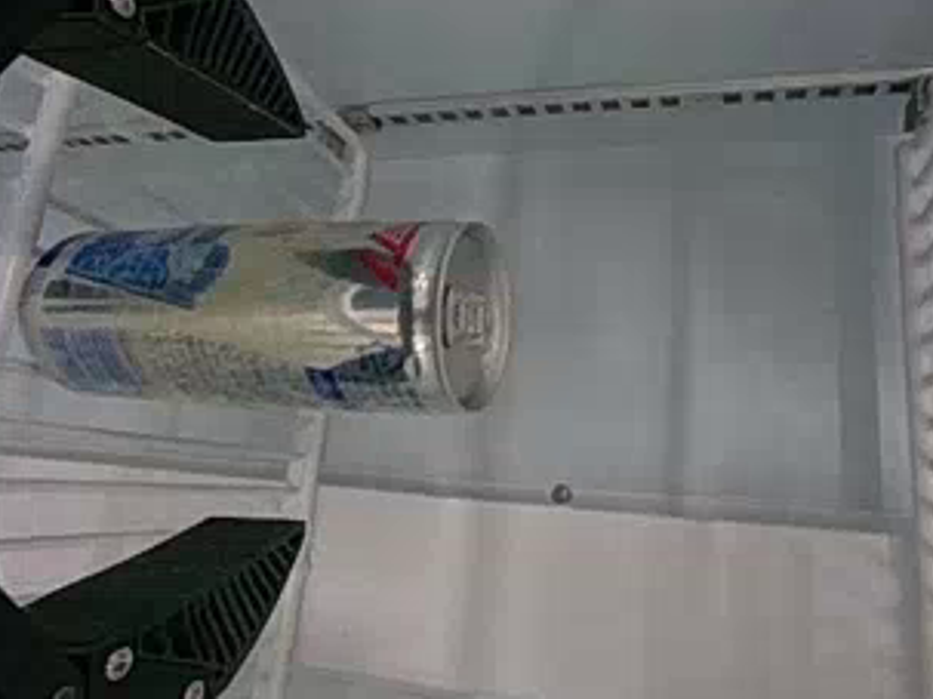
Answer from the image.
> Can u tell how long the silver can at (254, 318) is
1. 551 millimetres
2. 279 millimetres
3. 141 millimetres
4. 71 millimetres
3
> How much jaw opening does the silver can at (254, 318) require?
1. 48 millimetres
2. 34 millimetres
1
